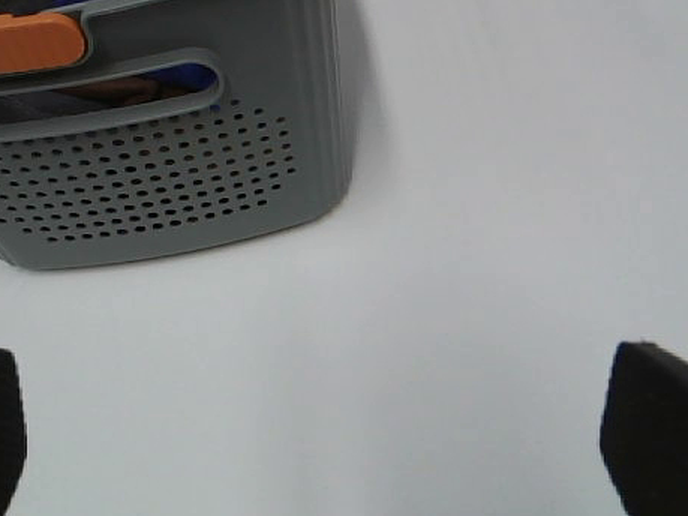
Checking: how far is the grey basket at [143, 170] from my camera right now?
Answer: 38.1 centimeters
Camera-to-pixel [266, 443] range?
Answer: 38.3 centimeters
In this photo, does the table at [526, 132] lie less than 30 centimeters from the point the shot was taken from? Yes or no?
Answer: no
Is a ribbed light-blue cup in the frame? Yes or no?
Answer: no
